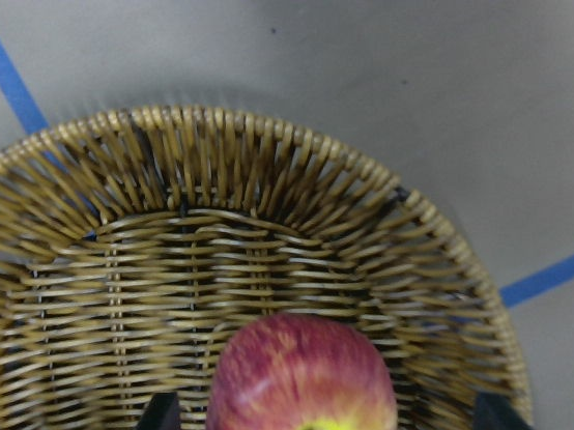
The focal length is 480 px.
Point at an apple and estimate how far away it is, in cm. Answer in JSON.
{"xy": [302, 414], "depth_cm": 14.5}
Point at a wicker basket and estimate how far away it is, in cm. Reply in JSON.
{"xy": [113, 244], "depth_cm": 20.2}
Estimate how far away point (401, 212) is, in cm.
17.7
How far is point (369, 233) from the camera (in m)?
0.193
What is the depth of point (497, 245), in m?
0.209
